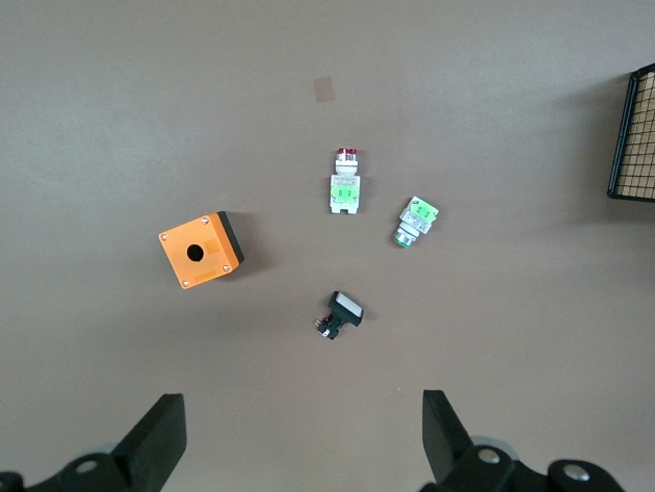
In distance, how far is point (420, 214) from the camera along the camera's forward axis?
1.680 feet

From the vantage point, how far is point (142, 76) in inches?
20.57

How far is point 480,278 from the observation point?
1.804ft

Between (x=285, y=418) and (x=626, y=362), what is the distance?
1.640ft

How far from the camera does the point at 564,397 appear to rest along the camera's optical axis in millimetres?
577

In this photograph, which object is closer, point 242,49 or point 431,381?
point 242,49

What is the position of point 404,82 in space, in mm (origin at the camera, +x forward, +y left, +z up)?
(507, -98, 206)

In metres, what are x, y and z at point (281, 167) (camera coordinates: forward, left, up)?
(0.536, 0.061, 0.103)

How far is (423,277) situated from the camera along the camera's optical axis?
55.4cm

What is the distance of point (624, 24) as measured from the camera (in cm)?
48.3

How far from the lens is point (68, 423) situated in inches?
24.70

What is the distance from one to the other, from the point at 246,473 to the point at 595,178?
2.171ft

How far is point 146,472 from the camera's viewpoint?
0.389ft

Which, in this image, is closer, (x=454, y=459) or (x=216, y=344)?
(x=454, y=459)

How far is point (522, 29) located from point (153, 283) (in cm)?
58.9

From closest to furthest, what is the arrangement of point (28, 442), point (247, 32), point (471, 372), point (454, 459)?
point (454, 459)
point (247, 32)
point (471, 372)
point (28, 442)

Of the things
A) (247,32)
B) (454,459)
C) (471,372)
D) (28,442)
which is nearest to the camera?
(454,459)

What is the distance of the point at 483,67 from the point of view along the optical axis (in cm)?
49.9

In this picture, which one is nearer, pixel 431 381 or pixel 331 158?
pixel 331 158

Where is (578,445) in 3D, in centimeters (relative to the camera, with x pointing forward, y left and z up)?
(59.0, -37.5, -29.8)

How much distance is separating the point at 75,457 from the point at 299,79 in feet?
2.200

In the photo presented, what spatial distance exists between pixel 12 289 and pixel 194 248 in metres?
0.312

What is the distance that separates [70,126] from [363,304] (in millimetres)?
464
